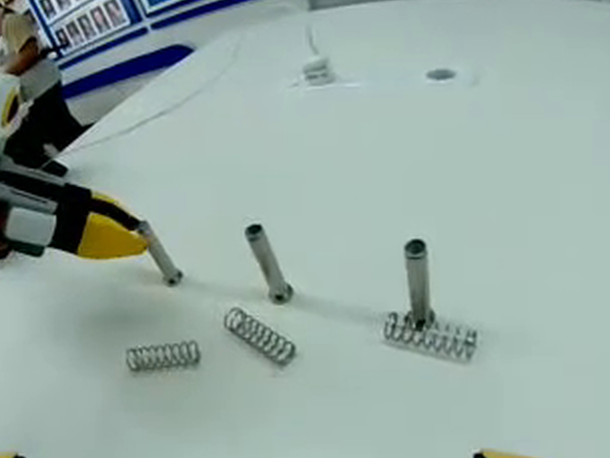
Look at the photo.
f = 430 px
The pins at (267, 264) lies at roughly 26 cm from the camera.
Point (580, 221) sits 26 cm from the camera.
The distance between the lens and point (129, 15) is 261 cm.
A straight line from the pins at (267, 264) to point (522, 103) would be 34 cm long.
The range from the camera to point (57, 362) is 28 cm.
